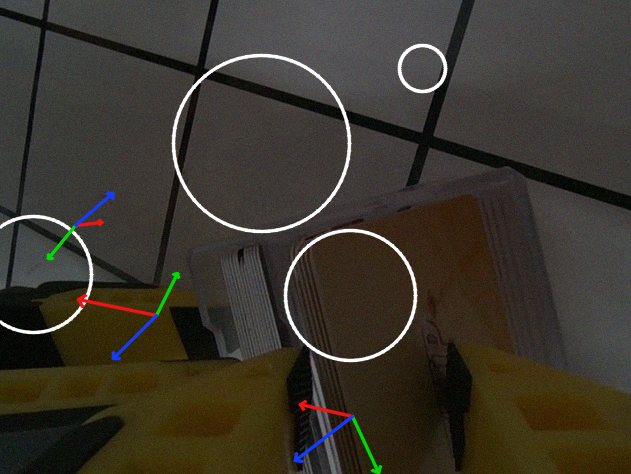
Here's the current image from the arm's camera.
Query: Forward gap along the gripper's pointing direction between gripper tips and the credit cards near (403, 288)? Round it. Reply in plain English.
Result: Approx. 1 cm.
